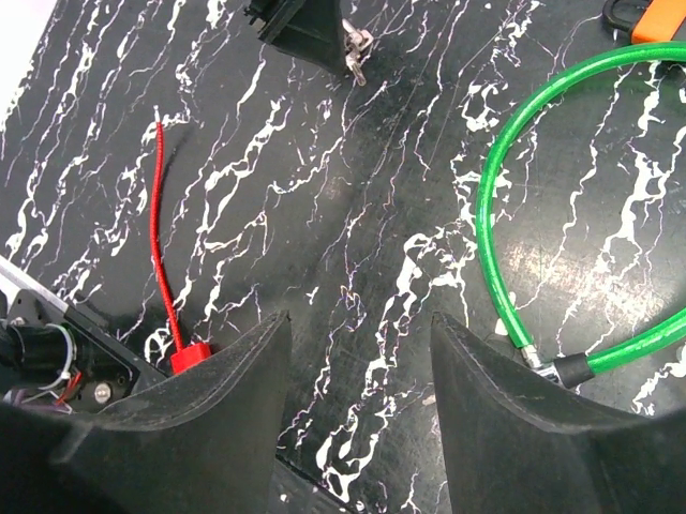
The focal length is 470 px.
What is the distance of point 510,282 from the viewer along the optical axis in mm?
337

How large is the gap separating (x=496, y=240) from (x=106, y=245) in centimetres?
39.7

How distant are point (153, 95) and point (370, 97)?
253 millimetres

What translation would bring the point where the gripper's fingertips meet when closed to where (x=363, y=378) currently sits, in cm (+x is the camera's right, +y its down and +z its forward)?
(1.2, 7.6, 21.9)

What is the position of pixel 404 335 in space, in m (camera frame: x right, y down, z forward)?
(0.049, 0.062, 0.361)

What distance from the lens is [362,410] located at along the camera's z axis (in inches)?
14.33

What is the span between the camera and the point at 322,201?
0.410 m

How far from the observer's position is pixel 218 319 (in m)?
0.431

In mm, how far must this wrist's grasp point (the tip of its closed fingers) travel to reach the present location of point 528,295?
223

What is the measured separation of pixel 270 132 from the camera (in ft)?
1.455

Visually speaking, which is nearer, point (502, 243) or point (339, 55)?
point (502, 243)

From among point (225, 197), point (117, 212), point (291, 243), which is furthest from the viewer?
point (117, 212)

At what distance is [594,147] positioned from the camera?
329 mm

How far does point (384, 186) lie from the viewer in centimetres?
38.9

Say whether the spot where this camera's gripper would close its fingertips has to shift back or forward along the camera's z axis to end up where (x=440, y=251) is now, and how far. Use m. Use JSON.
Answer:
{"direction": "forward", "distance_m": 0.212}

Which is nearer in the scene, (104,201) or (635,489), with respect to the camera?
(635,489)

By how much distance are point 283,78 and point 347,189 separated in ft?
0.445

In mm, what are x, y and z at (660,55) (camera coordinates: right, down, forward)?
(213, -135, 299)

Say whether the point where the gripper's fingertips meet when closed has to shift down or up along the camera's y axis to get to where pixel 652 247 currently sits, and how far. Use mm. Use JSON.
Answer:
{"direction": "up", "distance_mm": 27}

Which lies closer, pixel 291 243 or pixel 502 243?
pixel 502 243

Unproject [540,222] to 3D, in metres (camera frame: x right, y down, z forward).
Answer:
(0.146, -0.026, 0.335)

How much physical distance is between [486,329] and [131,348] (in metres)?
0.341

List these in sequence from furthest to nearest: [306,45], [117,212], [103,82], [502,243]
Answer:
1. [103,82]
2. [117,212]
3. [306,45]
4. [502,243]

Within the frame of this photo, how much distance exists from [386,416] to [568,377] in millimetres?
138

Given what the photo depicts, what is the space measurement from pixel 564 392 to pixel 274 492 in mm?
360

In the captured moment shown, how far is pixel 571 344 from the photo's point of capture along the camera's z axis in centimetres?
31.4

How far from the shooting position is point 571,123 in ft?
1.110
